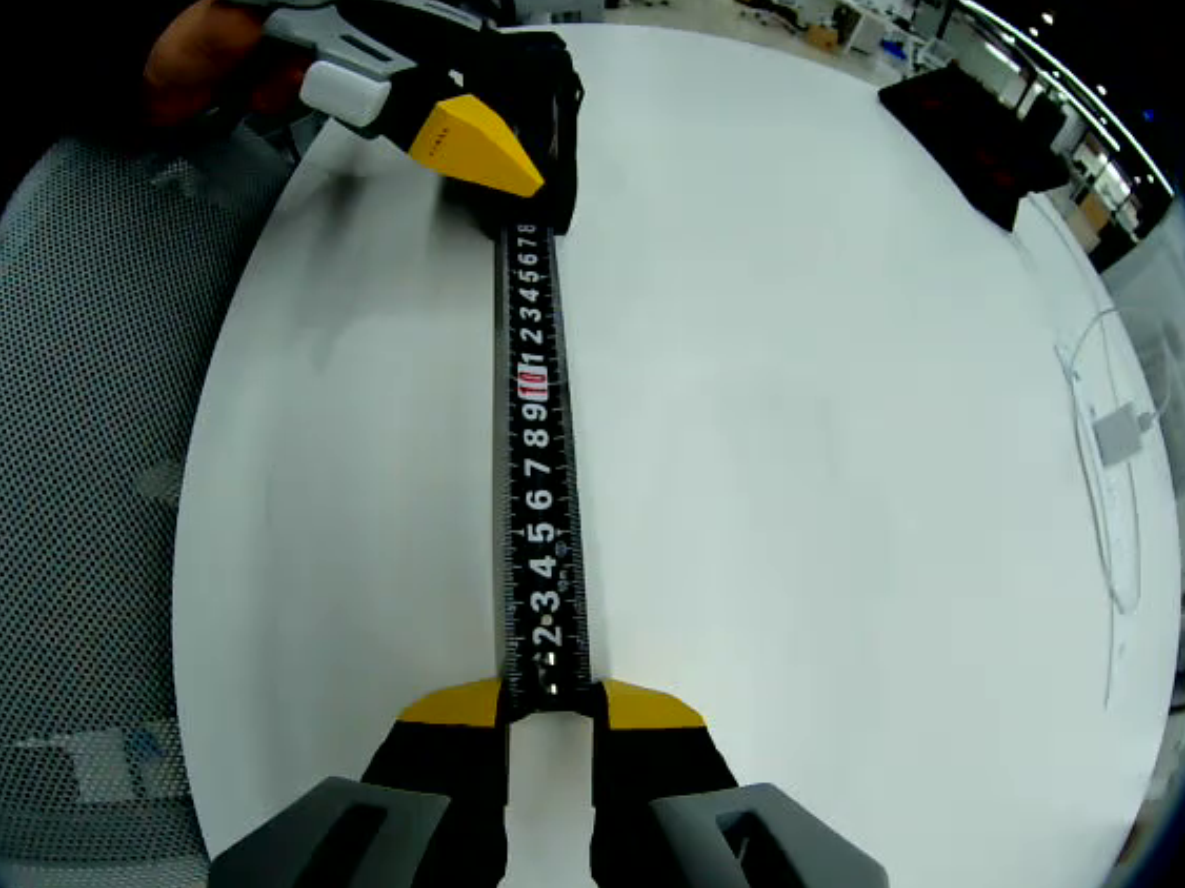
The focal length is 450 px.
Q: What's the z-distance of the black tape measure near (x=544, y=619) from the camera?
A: 112 millimetres
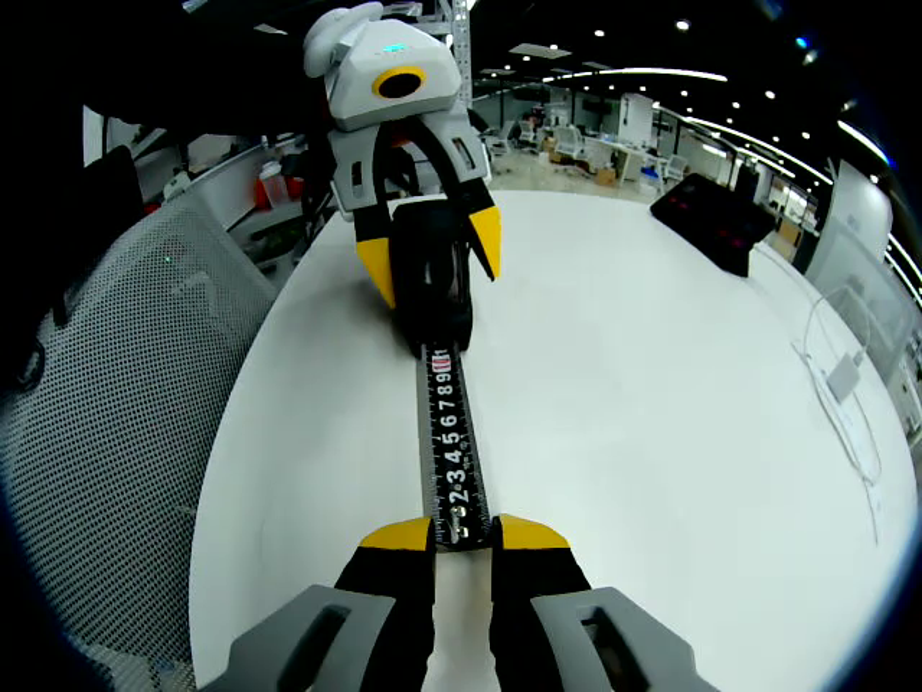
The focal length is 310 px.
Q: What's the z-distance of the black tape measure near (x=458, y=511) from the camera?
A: 118 millimetres
